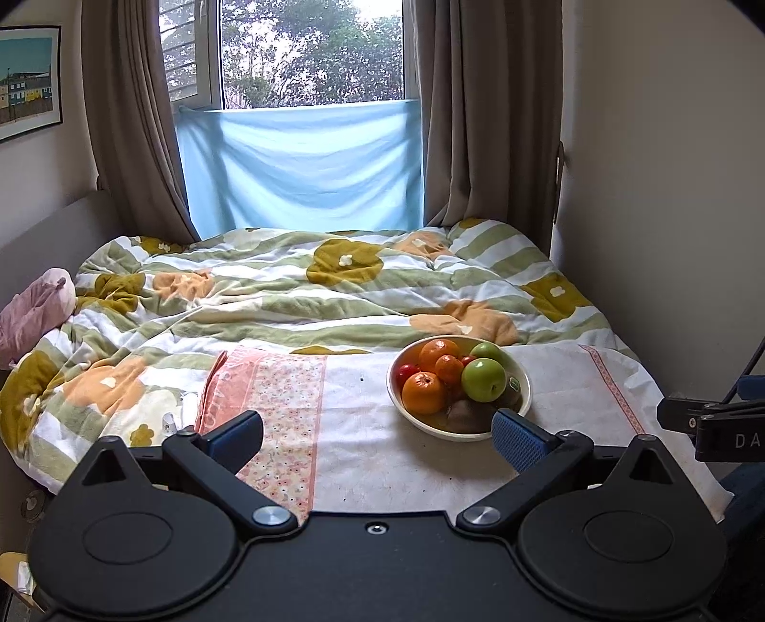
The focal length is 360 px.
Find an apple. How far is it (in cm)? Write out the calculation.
Position in the image: (484, 379)
Endpoints: (464, 391), (504, 369)
Span in the image = √((504 − 464)² + (391 − 369)²) = 46 px
Actual span ≈ 5.5 cm
Depth = focal length × actual span ÷ span in the image = 360 × 5.5 ÷ 46 = 43.0 cm
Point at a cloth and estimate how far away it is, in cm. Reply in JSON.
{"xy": [490, 59], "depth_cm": 101.5}
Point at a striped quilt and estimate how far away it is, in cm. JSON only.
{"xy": [125, 368], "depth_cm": 79.7}
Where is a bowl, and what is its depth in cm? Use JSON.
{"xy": [410, 355], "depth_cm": 52.0}
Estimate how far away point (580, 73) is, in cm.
97.9
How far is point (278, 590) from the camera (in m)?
0.04
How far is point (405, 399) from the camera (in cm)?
44.4
